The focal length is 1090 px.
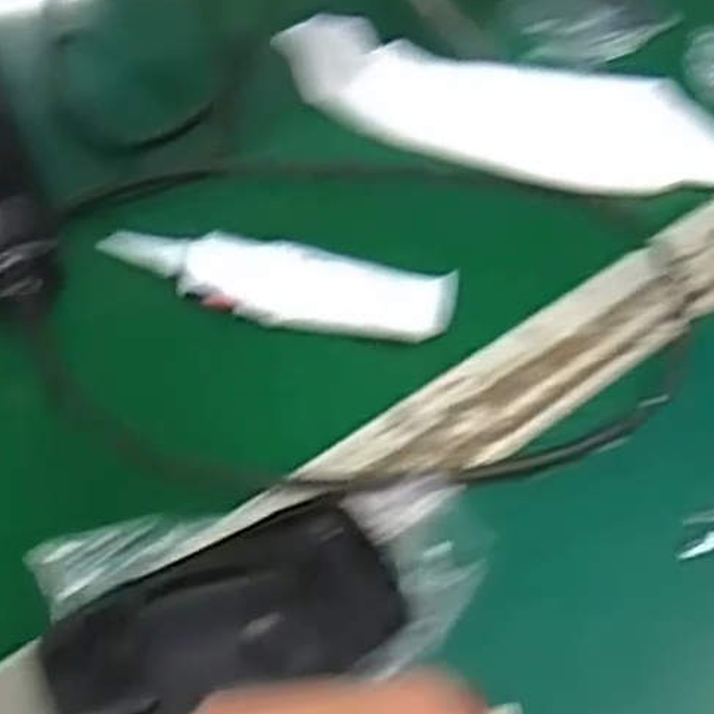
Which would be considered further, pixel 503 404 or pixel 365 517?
pixel 503 404

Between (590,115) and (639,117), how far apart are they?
0.03 metres

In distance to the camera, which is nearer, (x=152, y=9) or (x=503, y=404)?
(x=503, y=404)

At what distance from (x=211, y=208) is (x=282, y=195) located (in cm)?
3.7

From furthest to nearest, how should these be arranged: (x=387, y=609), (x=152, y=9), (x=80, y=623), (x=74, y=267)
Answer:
(x=152, y=9) → (x=74, y=267) → (x=387, y=609) → (x=80, y=623)

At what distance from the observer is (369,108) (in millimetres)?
544

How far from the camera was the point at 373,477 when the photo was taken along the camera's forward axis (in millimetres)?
408

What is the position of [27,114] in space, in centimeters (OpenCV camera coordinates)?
(-16.0, -11.8, 51.5)

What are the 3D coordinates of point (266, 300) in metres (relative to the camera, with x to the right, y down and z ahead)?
(-0.039, -0.024, 0.462)

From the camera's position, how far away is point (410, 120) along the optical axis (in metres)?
0.55

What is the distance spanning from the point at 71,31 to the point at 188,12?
6.7 centimetres

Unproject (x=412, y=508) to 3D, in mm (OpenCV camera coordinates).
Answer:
(20, 54, 401)

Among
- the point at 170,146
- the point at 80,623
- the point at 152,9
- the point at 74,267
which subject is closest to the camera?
the point at 80,623

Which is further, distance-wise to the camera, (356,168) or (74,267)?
(356,168)

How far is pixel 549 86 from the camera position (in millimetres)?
563

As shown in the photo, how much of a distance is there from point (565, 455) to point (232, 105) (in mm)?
247

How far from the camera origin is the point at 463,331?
54.2 centimetres

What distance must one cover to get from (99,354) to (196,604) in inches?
6.49

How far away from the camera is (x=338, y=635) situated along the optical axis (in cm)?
36.4

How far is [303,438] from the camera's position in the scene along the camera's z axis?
1.727ft

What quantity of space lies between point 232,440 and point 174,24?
0.24 m

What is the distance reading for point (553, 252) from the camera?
1.767 feet

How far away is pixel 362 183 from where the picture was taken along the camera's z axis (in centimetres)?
54.0
